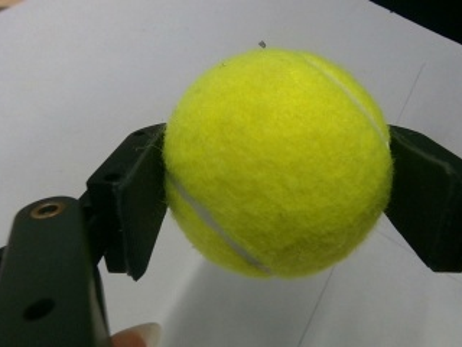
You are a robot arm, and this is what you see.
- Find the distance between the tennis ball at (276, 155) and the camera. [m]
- approximately 0.077 m
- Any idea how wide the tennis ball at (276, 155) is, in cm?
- approximately 6.6 cm
